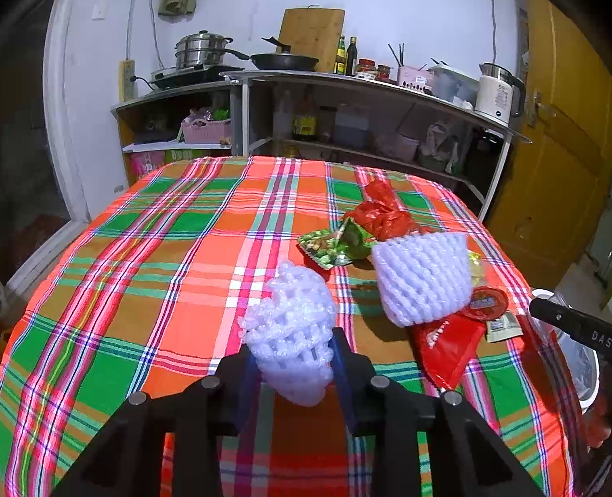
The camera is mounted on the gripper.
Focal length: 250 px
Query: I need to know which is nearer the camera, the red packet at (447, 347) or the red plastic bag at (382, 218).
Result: the red packet
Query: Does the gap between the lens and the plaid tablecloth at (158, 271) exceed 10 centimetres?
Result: yes
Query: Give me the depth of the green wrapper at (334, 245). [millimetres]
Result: roughly 187 millimetres
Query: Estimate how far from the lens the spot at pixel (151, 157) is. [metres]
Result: roughly 1.022 metres
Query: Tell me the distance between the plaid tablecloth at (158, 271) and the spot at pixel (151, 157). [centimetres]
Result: roughly 116.2 centimetres
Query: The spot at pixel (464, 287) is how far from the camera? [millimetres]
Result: roughly 132 millimetres
